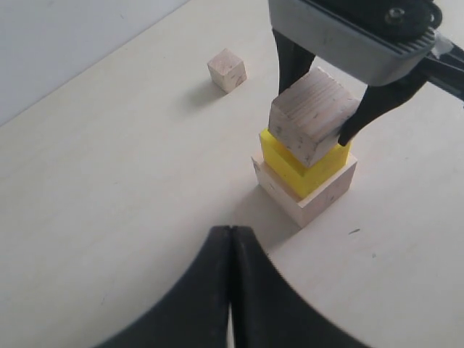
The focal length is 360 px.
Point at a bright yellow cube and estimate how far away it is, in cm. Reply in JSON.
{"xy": [303, 179], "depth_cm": 31.7}
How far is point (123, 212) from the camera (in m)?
0.484
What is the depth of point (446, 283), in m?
0.376
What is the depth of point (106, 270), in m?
0.451
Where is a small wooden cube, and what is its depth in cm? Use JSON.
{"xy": [226, 68], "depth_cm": 51.2}
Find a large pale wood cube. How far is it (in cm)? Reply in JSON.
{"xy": [308, 115], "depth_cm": 27.4}
